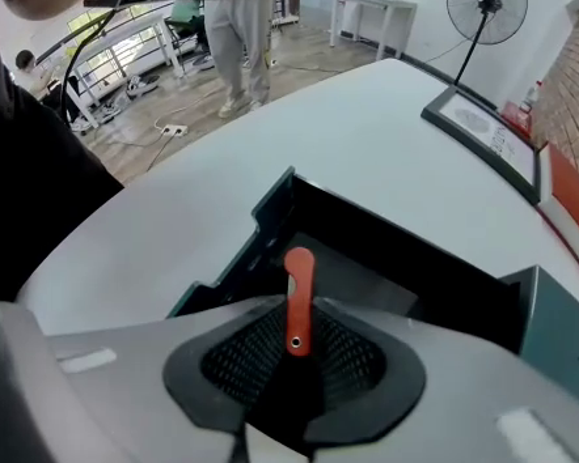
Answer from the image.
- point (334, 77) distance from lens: 25 centimetres
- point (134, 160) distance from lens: 109 centimetres
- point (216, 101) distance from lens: 127 centimetres
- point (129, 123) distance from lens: 126 centimetres
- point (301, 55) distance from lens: 165 centimetres
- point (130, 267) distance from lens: 15 centimetres
